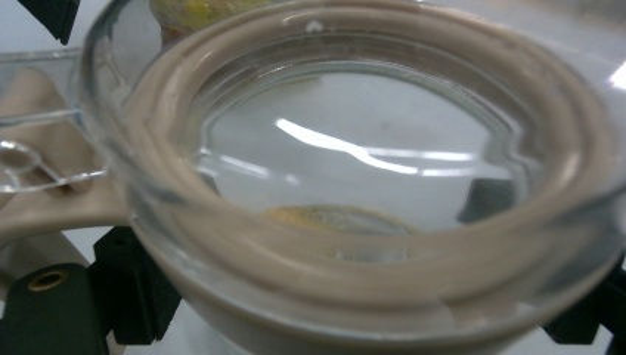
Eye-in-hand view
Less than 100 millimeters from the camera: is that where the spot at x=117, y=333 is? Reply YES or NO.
YES
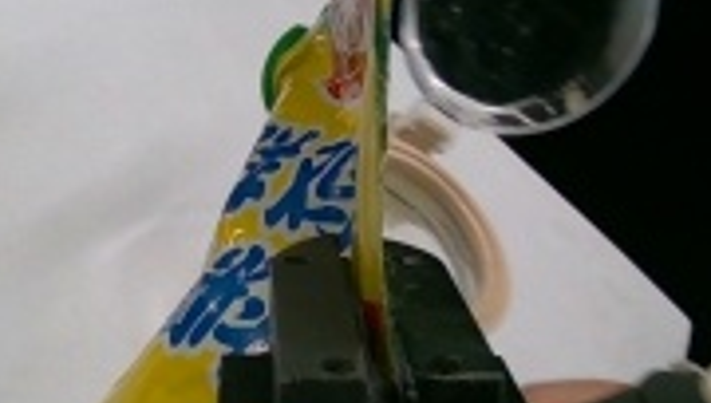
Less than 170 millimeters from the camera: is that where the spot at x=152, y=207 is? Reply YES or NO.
NO
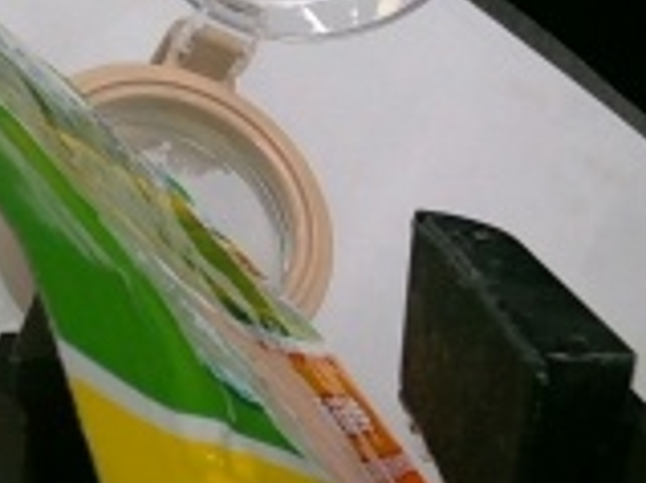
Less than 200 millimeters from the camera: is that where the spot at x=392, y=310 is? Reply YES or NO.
NO
